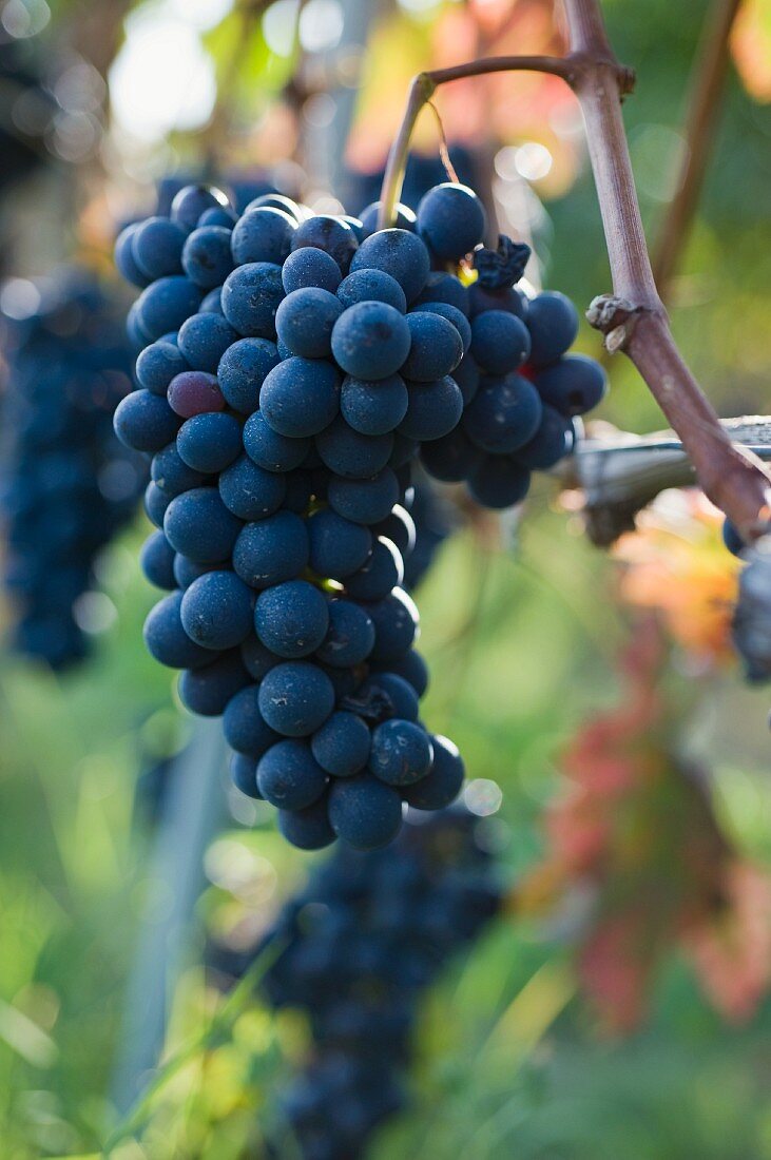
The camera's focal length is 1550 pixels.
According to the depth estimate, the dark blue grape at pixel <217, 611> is 29.4 centimetres from the camera.
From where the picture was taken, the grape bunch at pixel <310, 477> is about 30.8 centimetres away.
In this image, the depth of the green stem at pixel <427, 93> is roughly 30.3 centimetres.
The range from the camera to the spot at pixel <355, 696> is 30.9 centimetres.
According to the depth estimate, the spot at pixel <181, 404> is 29.9 centimetres from the camera.
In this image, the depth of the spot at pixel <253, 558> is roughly 29.4 centimetres.
